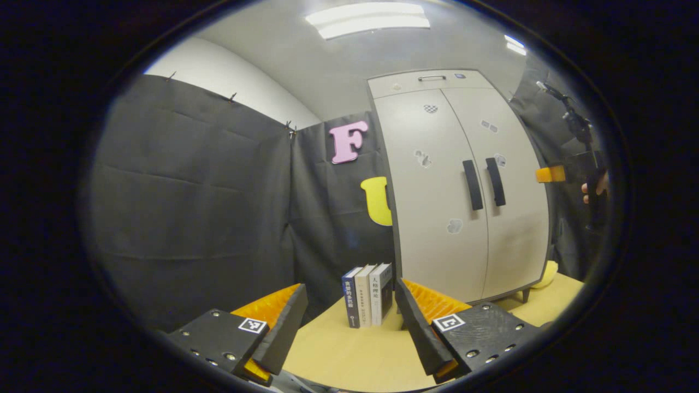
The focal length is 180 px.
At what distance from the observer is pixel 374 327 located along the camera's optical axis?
51.7cm

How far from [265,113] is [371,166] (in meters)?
1.277

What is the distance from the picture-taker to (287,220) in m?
1.091

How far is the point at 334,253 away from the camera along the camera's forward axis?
106.7 cm

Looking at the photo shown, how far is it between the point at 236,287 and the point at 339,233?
71.3 centimetres

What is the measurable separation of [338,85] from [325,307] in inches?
110.47

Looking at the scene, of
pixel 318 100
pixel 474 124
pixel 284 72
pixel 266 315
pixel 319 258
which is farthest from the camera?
pixel 318 100

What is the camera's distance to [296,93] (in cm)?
200.0

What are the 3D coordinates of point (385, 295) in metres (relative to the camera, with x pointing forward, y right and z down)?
(0.586, 0.152, 0.439)

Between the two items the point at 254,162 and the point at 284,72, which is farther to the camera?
the point at 284,72

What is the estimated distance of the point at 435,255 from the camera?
429 mm

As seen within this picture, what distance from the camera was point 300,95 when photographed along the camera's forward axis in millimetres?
2065

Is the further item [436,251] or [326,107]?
[326,107]

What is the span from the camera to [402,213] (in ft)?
1.588

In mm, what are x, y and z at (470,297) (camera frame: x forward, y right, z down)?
(354, 379, 348)

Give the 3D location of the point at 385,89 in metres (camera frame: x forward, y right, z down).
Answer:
(0.554, 0.148, -0.491)

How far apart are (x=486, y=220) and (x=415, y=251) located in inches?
9.35

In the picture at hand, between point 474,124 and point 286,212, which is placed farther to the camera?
point 286,212

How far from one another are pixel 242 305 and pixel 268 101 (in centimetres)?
205.1

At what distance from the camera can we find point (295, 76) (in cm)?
164.5

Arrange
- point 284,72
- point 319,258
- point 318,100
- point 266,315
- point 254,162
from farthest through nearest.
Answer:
point 318,100 > point 284,72 > point 319,258 > point 254,162 > point 266,315

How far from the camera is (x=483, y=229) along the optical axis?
15.01 inches

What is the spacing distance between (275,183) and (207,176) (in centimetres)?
47.9
